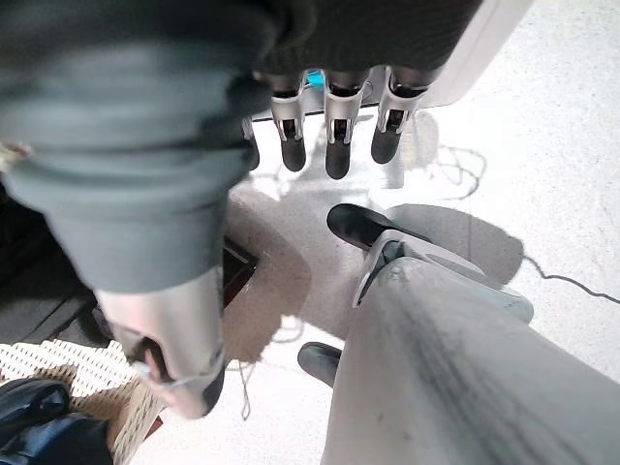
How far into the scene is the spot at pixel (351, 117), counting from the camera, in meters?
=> Somewhere near 0.16 m.
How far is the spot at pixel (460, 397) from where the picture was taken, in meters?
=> About 0.14 m.
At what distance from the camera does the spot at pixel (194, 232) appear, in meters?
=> Roughly 0.06 m from the viewpoint.
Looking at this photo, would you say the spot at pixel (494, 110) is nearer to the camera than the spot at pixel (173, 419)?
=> yes
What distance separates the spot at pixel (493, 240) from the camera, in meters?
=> 0.55 m from the camera.
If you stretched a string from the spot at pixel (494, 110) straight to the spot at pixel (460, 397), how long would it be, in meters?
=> approx 0.54 m
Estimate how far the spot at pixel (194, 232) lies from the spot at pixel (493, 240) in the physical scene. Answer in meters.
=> Roughly 0.61 m in a straight line.
